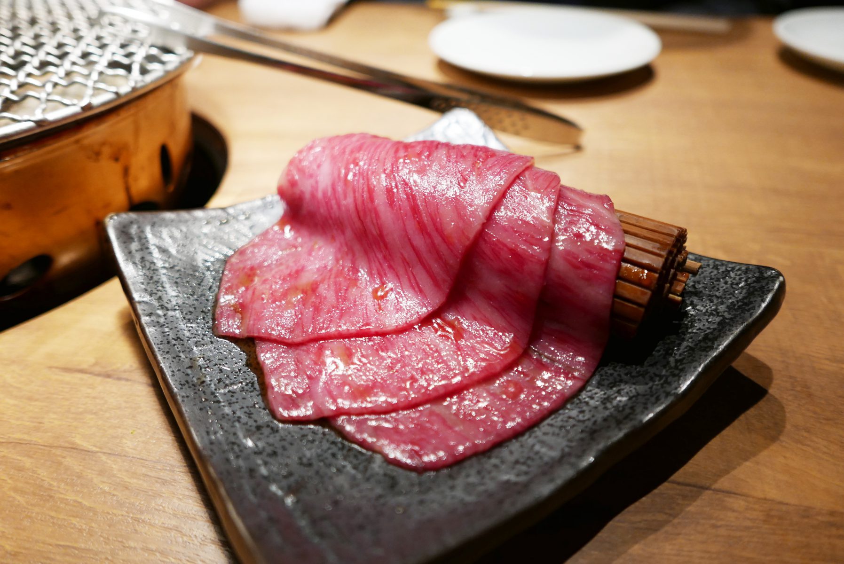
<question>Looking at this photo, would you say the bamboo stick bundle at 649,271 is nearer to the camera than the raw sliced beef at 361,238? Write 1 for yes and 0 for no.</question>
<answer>1</answer>
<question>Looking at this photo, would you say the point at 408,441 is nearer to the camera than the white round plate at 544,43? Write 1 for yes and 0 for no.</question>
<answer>1</answer>
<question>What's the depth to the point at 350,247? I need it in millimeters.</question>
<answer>235 millimeters</answer>
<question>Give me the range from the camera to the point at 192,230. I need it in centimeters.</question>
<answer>25.1 centimeters</answer>
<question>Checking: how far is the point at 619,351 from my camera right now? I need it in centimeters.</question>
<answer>20.4 centimeters</answer>
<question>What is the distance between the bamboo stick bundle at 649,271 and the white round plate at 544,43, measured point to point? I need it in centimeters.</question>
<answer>32.8 centimeters</answer>
